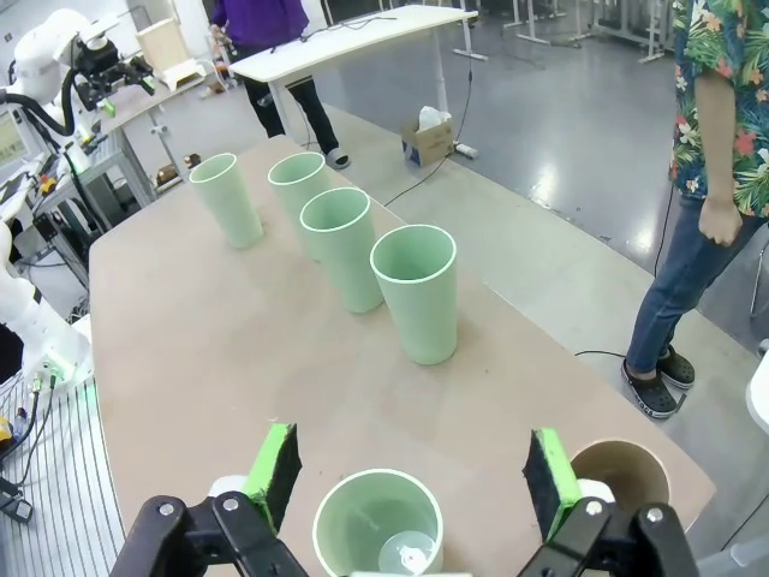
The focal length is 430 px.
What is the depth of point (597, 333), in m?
1.531
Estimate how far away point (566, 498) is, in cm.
9.3
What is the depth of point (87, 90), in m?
0.595
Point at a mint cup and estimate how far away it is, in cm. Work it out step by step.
Position in the image: (415, 257)
Edge pixels: (383, 295), (455, 295)
Span in pixels = 455 - 383 = 72 px
Real span ≈ 7.4 cm
Depth = focal length * real span / span in pixels = 430 * 7.4 / 72 = 44.2 cm
